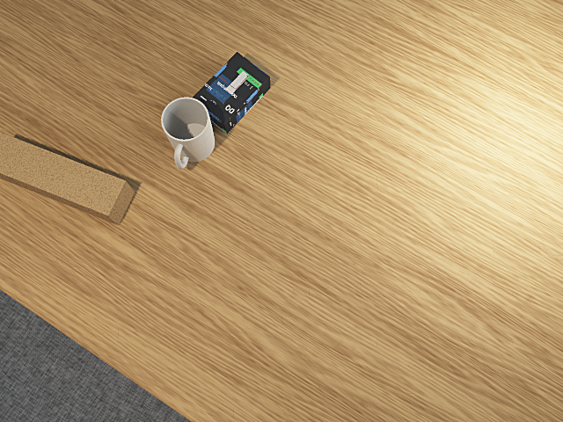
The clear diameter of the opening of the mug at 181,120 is 7 centimeters.
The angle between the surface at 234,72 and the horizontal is 0 deg.
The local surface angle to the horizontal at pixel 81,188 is 0 deg.
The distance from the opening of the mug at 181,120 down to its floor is 9 centimeters.
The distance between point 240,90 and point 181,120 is 11 centimeters.
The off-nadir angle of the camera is 16 deg.
